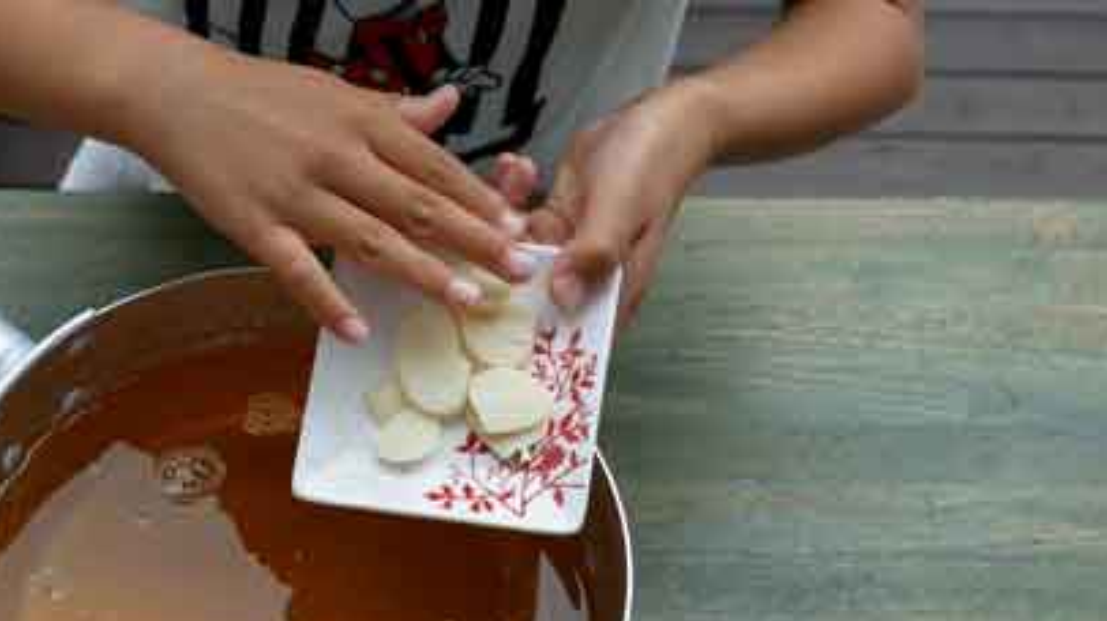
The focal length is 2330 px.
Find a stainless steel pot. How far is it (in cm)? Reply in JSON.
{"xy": [31, 409], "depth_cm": 72.6}
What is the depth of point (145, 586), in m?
0.731
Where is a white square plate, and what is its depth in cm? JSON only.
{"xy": [462, 453], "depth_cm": 71.6}
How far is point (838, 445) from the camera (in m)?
0.852
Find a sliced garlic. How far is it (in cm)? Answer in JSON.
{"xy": [432, 363], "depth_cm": 72.5}
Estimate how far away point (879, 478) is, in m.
0.845
